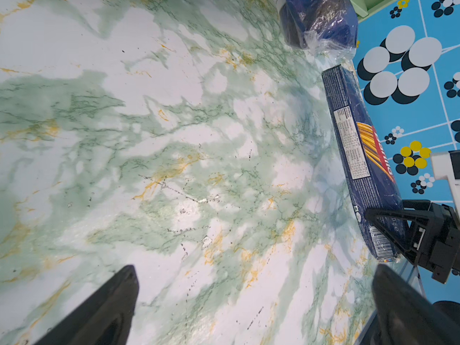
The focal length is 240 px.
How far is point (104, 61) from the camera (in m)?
0.203
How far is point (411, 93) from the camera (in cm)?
70.9
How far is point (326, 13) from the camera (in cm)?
16.8
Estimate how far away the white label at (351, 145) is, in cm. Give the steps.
Actual size ≈ 10.1 cm
Edges: (341, 108), (361, 177)
Apparent size = √((361 - 341)² + (177 - 108)²) = 72 px
Distance = focal length · actual size / apparent size = 240 · 10.1 / 72 = 33.7 cm
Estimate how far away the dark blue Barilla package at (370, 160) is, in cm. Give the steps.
Actual size ≈ 6.1 cm
Edges: (344, 169), (385, 156)
Apparent size = √((385 - 344)² + (169 - 156)²) = 43 px
Distance = focal length · actual size / apparent size = 240 · 6.1 / 43 = 34.0 cm
